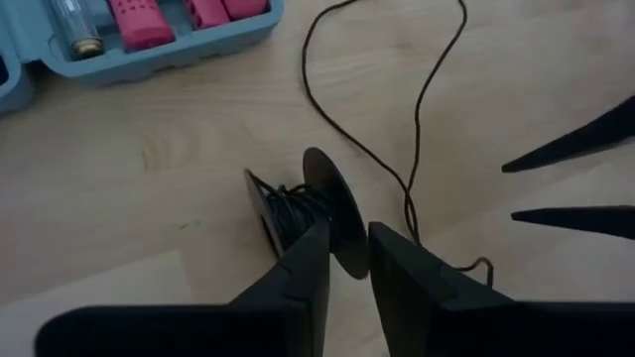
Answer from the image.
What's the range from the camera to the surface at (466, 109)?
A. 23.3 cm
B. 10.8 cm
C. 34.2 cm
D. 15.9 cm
A
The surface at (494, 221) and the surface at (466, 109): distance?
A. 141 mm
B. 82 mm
B
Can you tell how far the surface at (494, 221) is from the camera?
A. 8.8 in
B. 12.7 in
A
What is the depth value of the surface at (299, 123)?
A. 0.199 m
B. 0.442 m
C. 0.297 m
A
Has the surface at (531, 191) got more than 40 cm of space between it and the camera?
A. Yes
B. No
B
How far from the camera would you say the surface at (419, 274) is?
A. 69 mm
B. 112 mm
A
